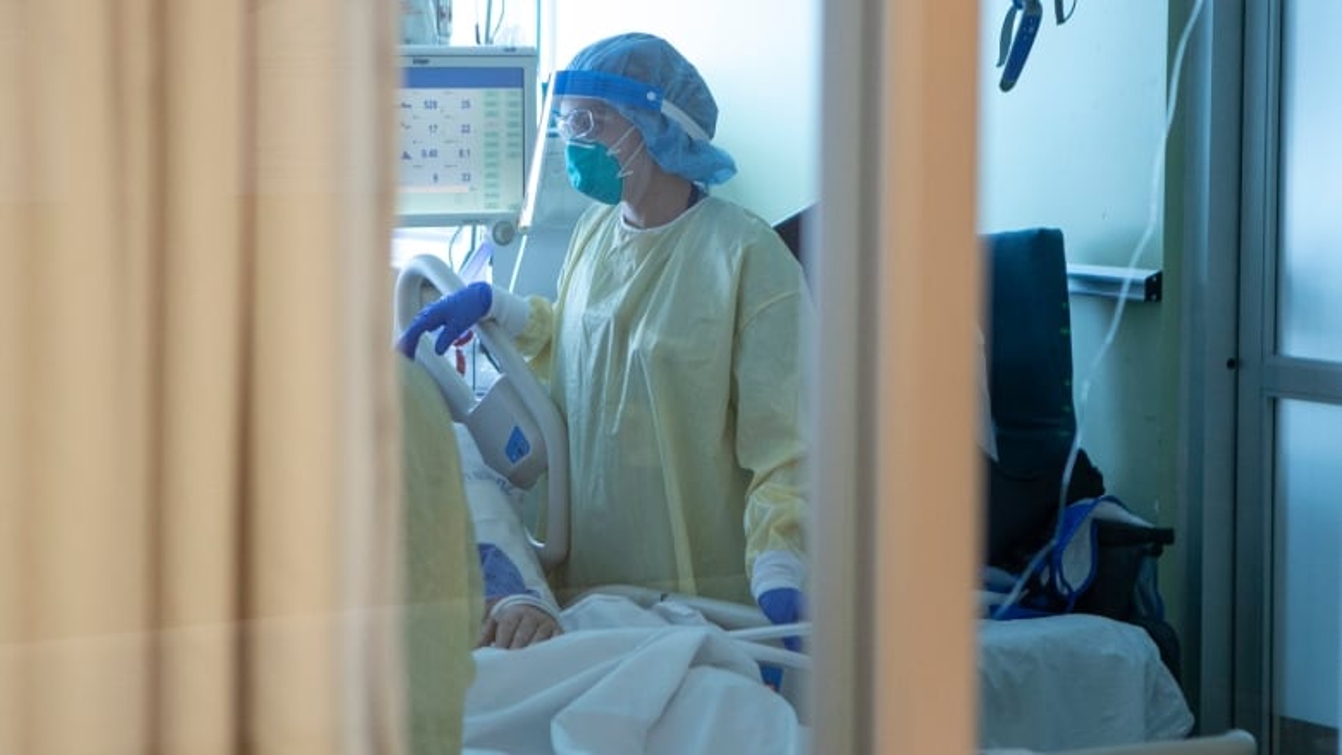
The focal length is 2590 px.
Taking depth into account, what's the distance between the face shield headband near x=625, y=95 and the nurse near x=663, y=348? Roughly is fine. approx 43 centimetres
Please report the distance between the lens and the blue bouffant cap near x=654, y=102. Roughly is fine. That's 433 centimetres.
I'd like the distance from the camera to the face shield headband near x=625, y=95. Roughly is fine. The camera is 437 centimetres from the face shield headband near x=625, y=95.
